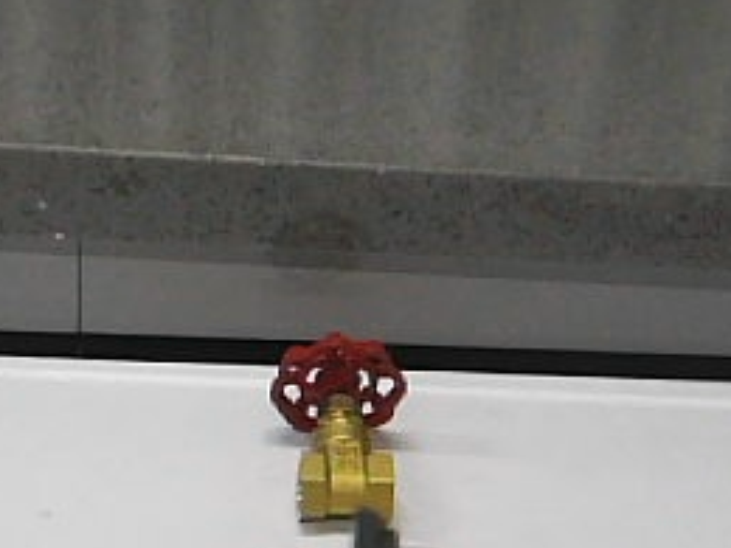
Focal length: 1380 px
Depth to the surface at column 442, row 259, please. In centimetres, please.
approximately 58.7 centimetres
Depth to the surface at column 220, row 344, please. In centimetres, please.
approximately 60.2 centimetres
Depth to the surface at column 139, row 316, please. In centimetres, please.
approximately 59.2 centimetres
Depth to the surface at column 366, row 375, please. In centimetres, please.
approximately 53.5 centimetres
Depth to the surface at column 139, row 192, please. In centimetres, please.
approximately 56.0 centimetres
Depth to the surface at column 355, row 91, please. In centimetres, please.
approximately 64.9 centimetres
